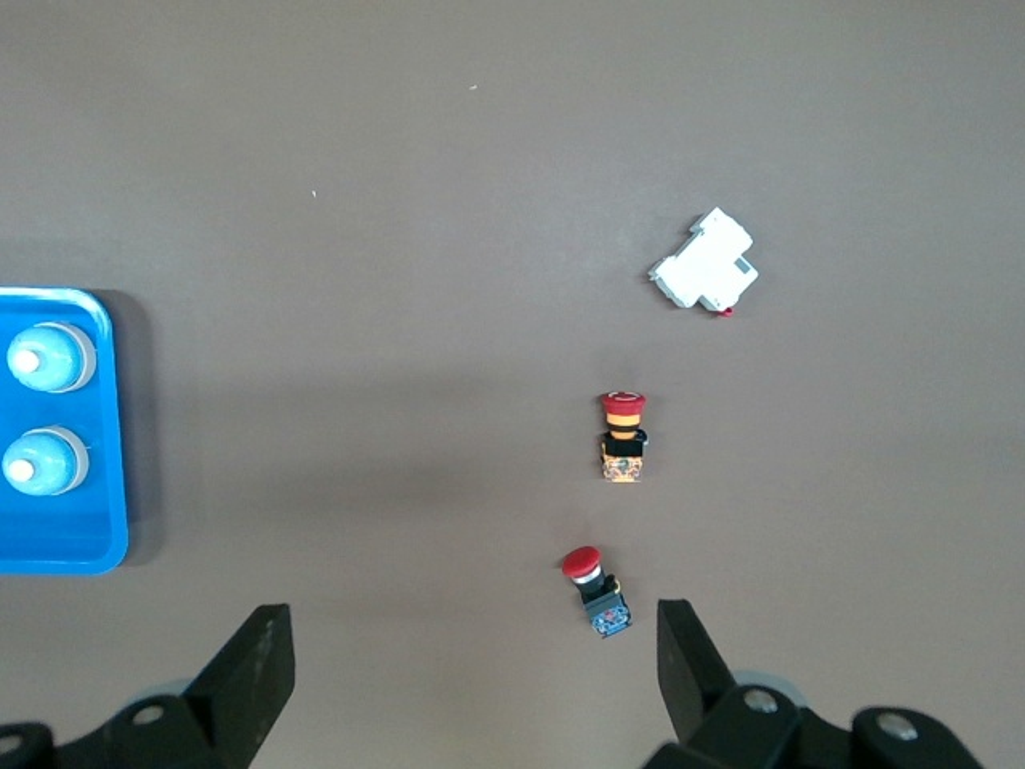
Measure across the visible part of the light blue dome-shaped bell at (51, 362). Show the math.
Actual size ≈ 6.1 cm
Opposite edges: (51, 322), (51, 391)
Size in the image = 391 − 322 = 69 px
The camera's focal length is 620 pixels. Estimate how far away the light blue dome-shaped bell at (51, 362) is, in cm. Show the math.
Distance = focal length × actual size ÷ size in the image = 620 × 6.1 ÷ 69 = 54.8 cm
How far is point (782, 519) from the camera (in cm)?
57.8
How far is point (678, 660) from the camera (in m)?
0.129
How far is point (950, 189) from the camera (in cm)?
53.5
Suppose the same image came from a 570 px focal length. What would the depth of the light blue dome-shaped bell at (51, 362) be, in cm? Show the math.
Distance = focal length × actual size ÷ size in the image = 570 × 6.1 ÷ 69 = 50.4 cm
